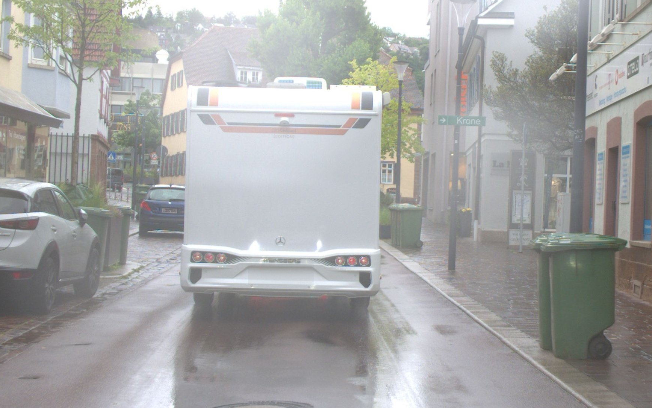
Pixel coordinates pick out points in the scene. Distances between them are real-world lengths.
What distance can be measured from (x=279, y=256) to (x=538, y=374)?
4.18m

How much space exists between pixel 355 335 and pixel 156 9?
10388 millimetres

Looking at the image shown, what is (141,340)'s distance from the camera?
40.9 feet

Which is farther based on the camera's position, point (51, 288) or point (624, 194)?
point (624, 194)

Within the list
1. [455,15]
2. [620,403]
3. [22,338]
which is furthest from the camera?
[455,15]

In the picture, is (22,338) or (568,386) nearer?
(568,386)

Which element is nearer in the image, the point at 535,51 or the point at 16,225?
the point at 16,225

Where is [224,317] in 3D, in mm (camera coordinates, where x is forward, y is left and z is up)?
(14081, 1105, -1230)

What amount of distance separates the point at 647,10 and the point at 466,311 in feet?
21.2

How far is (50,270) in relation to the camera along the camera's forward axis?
1441cm

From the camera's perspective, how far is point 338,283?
14097mm

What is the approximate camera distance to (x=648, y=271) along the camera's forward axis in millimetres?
18405

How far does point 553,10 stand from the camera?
36.5m

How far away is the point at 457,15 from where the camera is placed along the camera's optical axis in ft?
176

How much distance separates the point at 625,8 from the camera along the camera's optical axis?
2109 cm

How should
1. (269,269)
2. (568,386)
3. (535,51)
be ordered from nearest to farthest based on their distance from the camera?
(568,386) < (269,269) < (535,51)

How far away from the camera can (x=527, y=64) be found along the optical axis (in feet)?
120

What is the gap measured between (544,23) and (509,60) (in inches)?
56.9

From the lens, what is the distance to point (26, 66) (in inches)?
1308

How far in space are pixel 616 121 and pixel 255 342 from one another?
10017mm

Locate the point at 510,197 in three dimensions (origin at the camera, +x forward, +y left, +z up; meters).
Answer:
(36.68, -5.25, 0.17)

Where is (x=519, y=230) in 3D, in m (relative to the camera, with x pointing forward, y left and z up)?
(33.52, -5.06, -0.69)

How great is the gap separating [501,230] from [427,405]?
91.3ft
